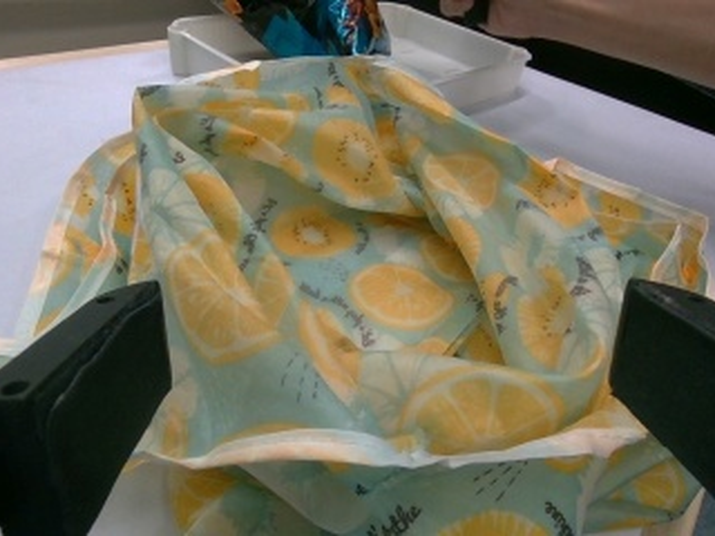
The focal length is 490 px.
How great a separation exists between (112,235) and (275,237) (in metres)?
0.082

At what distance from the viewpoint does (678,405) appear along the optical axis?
0.079 m

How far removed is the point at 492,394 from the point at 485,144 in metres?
0.159

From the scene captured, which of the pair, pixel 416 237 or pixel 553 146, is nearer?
pixel 416 237

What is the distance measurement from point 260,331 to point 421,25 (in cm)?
56.0

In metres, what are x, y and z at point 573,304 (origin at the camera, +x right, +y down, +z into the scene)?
(0.071, 0.012, 0.162)

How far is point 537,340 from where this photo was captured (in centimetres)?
18.2

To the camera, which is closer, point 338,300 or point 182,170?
point 182,170

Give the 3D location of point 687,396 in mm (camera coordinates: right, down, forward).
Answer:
(51, 20, 77)

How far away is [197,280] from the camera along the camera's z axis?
14.5 centimetres

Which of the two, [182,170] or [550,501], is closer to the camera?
[550,501]

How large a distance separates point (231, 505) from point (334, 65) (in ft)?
0.788

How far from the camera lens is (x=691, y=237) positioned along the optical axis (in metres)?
0.217

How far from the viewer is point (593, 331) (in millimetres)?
150

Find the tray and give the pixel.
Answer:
[470, 61]

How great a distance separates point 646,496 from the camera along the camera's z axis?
159mm

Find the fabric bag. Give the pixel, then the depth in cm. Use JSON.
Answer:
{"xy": [369, 269], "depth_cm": 25.6}

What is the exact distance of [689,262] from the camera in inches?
8.36

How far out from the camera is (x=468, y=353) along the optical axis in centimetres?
22.2
